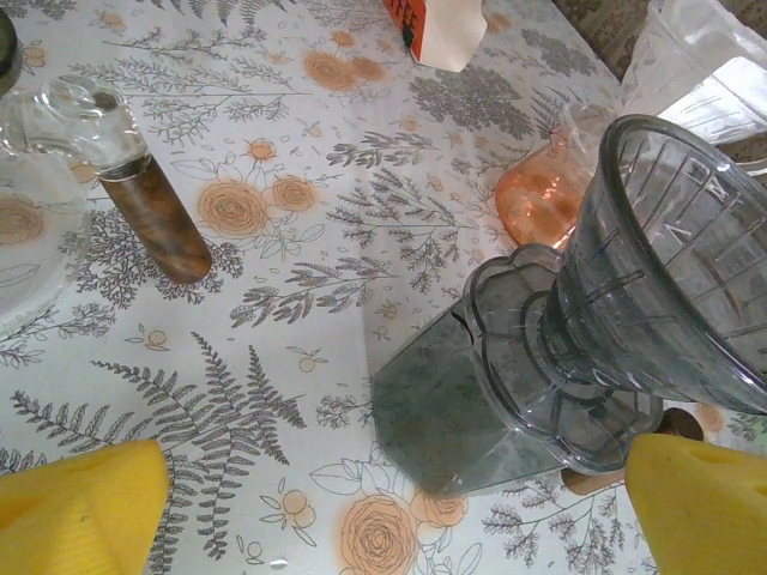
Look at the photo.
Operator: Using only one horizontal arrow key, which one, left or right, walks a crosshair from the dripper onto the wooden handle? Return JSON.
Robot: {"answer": "left"}
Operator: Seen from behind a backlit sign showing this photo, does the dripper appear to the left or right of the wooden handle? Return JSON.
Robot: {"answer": "left"}
